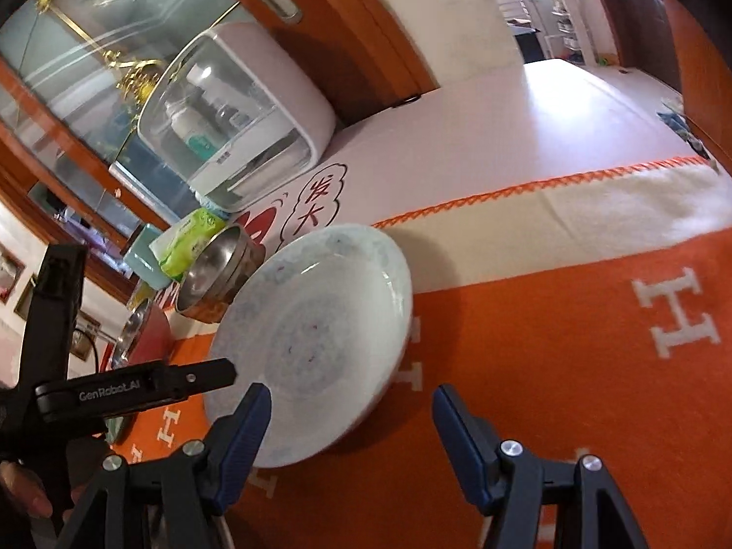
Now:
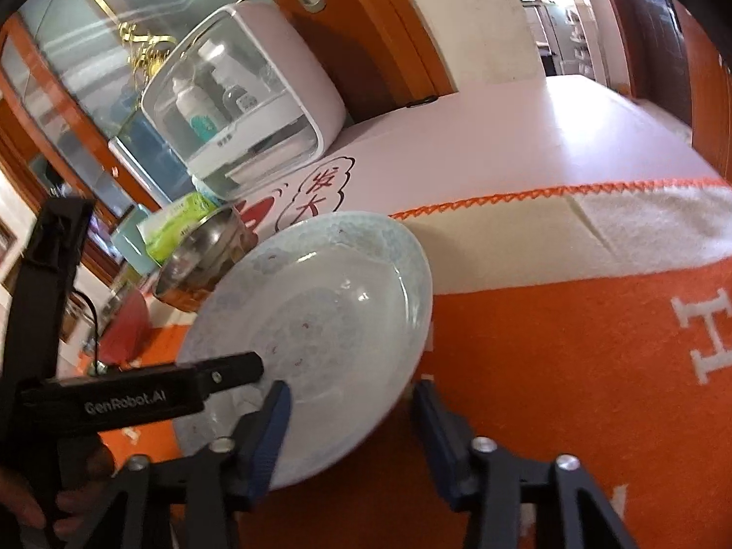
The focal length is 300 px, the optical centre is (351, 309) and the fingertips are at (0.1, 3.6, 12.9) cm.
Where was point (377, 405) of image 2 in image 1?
[372, 390]
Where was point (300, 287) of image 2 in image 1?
[308, 293]
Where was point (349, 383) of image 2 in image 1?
[352, 373]
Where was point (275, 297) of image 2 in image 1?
[287, 303]
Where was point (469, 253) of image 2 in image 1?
[448, 252]
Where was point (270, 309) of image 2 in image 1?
[283, 315]
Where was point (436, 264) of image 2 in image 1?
[418, 267]
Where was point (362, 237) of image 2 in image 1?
[355, 247]
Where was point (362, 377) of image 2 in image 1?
[362, 368]
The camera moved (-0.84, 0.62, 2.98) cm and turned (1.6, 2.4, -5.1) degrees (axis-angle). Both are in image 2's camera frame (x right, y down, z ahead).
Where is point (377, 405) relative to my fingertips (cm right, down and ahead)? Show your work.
Same point in image 1: (372, 390)
Lens distortion: small
With the camera's turn undone = (372, 390) rotated by (-1.6, -2.4, 5.1) degrees = (352, 400)
Disparity in x = 352 - 377 = -25 px
Pixels from centre = 352 - 351 = 1 px
Depth = (focal length × move right - pixels from centre × move ahead) / disparity = (300 × (-0.84) - 1 × 2.98) / (-25) = (-252 - 2.98) / (-25) = -254.98 / (-25) = 10.2 cm
Right of the camera = (x - centre x) × depth / focal length = (377 - 351) × 10.2 / 300 = 0.9 cm
Down from the camera = (y - centre y) × depth / focal length = (405 - 309) × 10.2 / 300 = 3.3 cm
Offset = (right, down, depth) - fingertips = (0.9, 3.3, 10.2) - (0.1, 3.6, 12.9) = (0.8, -0.3, -2.7) cm
Is that point where the fingertips would close? maybe
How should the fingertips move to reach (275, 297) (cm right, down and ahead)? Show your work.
Same point in image 1: (287, 303)
Lens distortion: small
With the camera's turn undone = (287, 303) rotated by (-1.6, -2.4, 5.1) degrees = (274, 305)
Disparity in y = 305 - 297 = 8 px, too small to triangulate
Depth by eye ≈ 20.7 cm
Right of the camera ≈ -5.4 cm
Down from the camera ≈ -0.8 cm
Offset = (right, down, depth) - fingertips = (-5.4, -0.8, 20.7) - (0.1, 3.6, 12.9) = (-5.5, -4.4, 7.8) cm
Is that point where the fingertips would close? no
